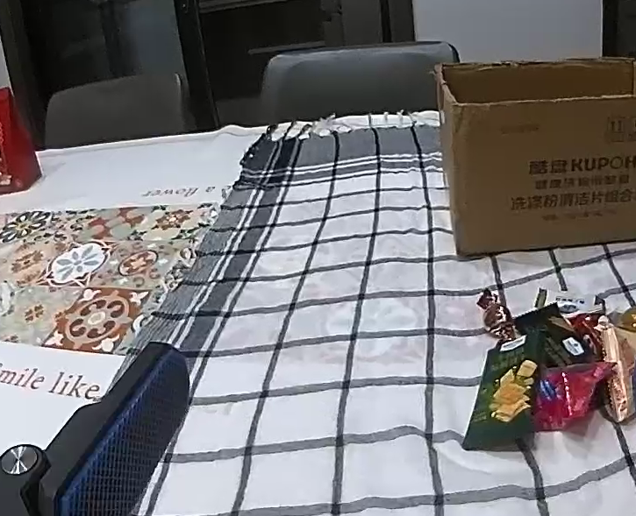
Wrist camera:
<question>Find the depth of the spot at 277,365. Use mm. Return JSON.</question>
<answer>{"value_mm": 418}</answer>
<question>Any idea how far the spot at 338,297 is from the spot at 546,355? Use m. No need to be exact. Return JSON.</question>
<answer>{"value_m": 0.19}</answer>
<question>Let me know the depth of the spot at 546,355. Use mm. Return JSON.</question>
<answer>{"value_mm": 360}</answer>
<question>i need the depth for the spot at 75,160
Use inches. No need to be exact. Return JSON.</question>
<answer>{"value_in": 38}</answer>
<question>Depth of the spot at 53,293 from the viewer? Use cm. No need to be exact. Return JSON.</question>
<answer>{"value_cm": 56}</answer>
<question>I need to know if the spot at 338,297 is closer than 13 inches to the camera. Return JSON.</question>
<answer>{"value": false}</answer>
